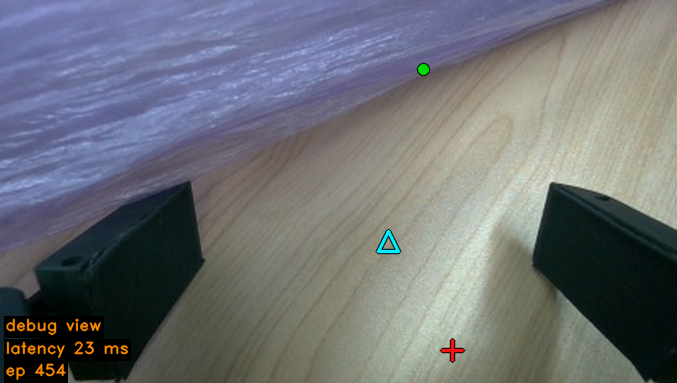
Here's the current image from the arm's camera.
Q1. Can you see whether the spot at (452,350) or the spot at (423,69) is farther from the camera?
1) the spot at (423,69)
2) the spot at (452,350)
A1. 1)

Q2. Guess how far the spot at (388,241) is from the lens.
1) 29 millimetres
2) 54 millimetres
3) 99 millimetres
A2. 3)

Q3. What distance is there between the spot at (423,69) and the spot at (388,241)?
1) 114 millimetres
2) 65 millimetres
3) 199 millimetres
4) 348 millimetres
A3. 2)

